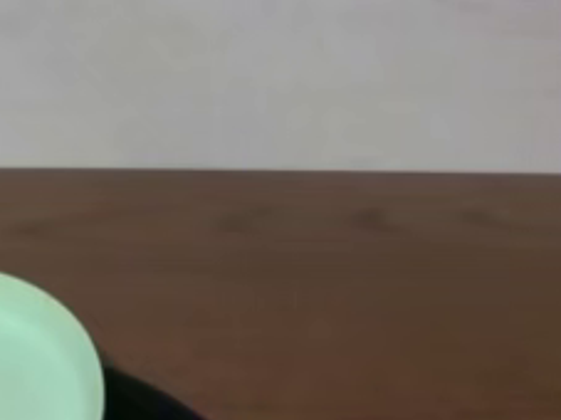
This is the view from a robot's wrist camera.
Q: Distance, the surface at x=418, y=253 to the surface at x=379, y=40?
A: 162 mm
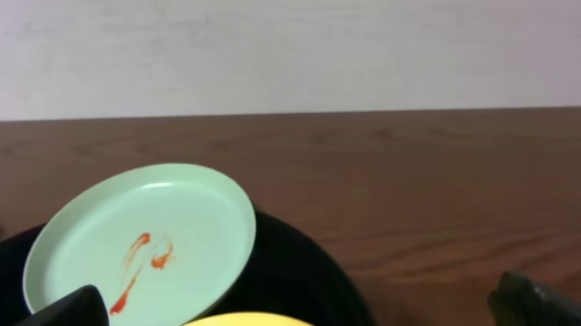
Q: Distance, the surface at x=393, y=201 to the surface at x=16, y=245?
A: 356 mm
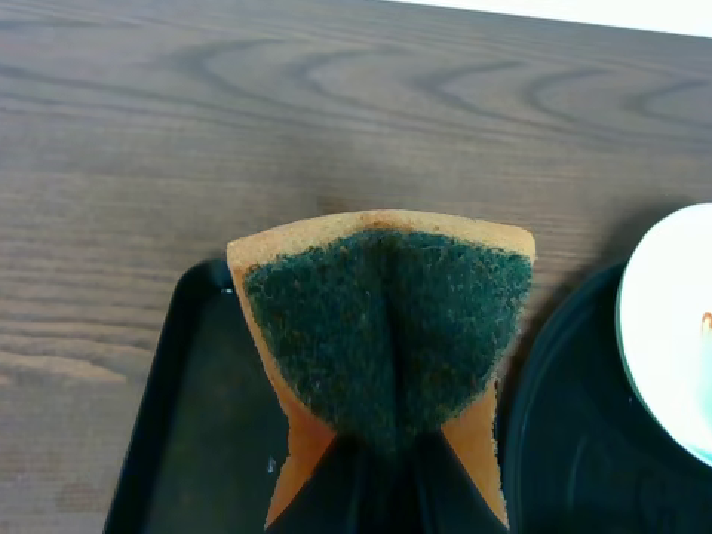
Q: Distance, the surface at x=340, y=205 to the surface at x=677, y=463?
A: 283 mm
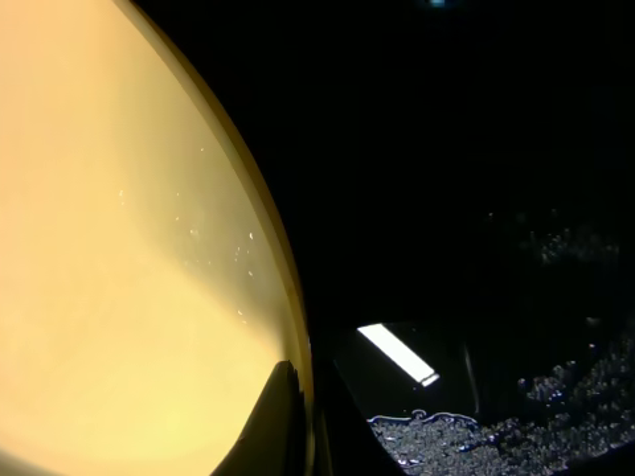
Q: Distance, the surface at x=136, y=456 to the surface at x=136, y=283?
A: 60 mm
